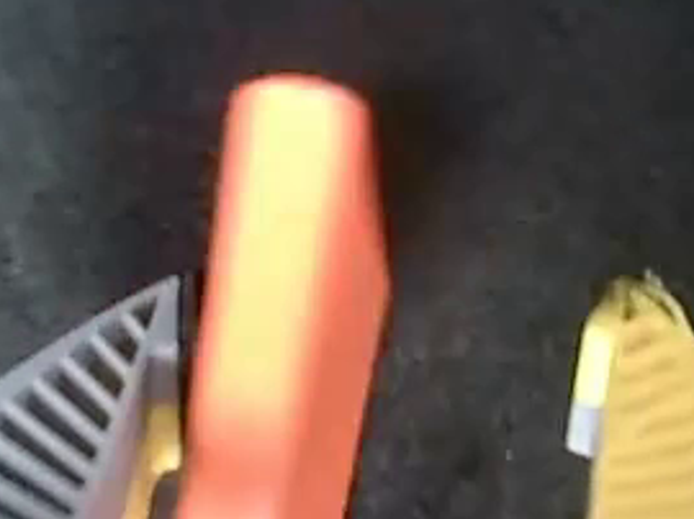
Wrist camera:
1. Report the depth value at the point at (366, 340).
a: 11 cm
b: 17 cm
a
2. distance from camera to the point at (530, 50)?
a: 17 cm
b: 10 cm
b
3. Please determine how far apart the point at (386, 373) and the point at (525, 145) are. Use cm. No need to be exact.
3 cm.
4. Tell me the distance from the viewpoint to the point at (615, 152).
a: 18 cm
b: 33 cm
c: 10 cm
c
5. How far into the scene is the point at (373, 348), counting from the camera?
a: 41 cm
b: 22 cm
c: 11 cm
c
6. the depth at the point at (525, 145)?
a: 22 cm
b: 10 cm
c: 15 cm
b
